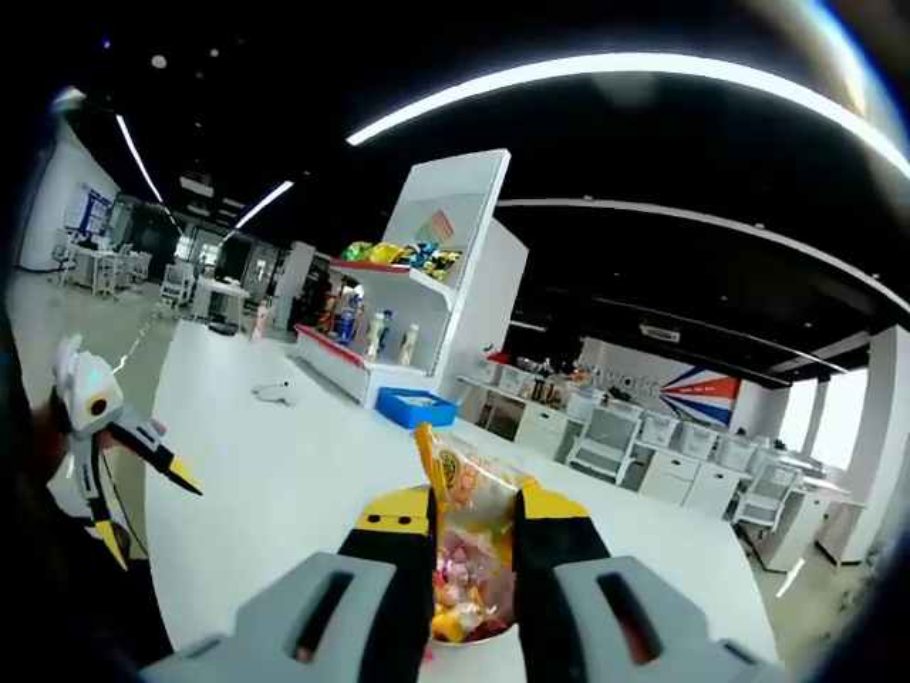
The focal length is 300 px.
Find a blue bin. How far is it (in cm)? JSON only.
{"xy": [400, 411], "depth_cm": 99.2}
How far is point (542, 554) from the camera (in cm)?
6.3
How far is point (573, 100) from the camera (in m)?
1.52
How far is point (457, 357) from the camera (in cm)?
316.5
